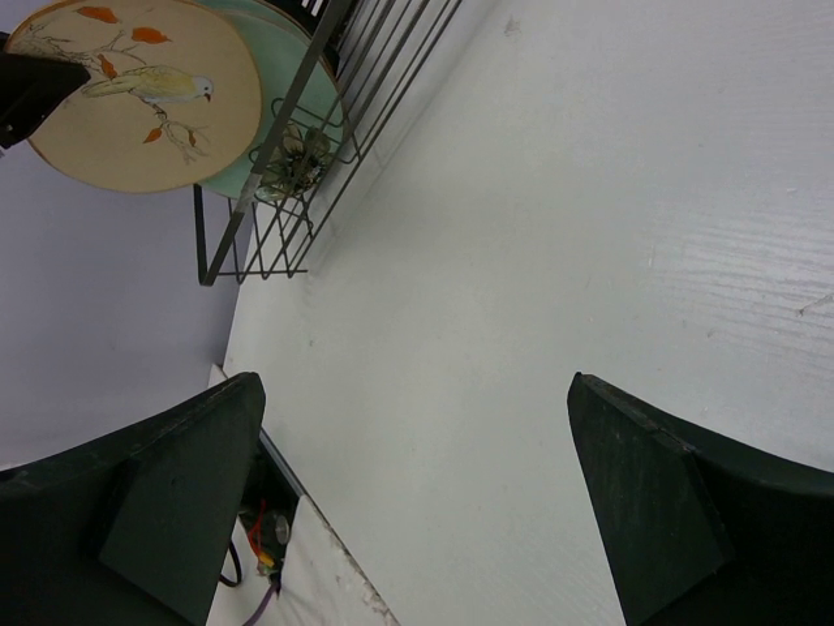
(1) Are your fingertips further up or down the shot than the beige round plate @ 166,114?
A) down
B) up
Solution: A
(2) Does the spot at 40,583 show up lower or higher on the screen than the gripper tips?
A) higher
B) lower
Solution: B
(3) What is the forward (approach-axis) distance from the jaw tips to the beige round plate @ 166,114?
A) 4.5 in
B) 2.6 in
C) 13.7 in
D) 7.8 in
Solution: C
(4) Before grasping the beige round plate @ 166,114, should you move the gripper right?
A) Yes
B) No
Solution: B
